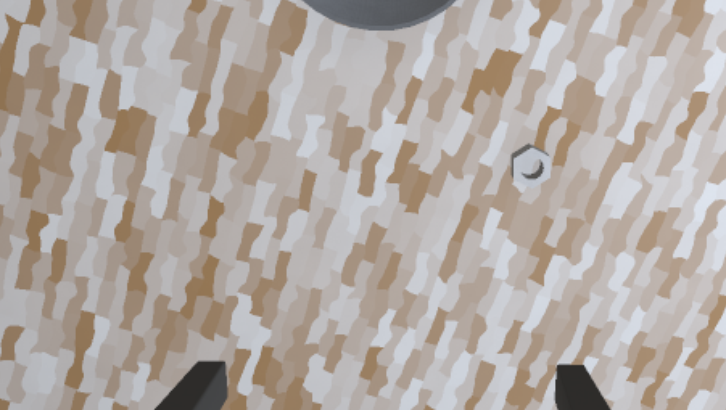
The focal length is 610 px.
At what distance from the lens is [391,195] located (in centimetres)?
44.0

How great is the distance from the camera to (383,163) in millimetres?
433

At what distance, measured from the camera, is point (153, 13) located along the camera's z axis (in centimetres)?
41.7

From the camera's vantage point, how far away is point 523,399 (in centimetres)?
48.3

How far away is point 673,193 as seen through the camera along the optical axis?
41.9cm

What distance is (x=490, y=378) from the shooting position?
1.572 feet

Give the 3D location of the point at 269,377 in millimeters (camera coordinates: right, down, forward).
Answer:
(-68, 131, 495)

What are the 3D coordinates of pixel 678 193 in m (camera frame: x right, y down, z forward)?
(0.230, -0.007, 0.419)

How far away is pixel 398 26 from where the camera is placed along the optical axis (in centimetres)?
38.0

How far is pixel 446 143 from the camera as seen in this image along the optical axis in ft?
1.392
